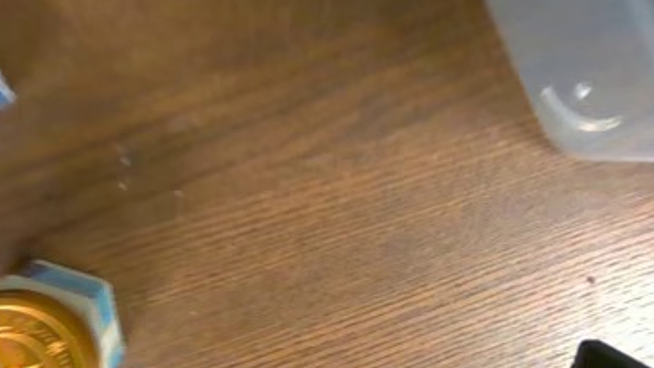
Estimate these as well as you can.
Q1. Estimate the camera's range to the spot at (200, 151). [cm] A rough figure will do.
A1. 18

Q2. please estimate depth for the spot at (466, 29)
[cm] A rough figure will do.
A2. 20

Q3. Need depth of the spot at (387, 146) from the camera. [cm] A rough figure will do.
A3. 20

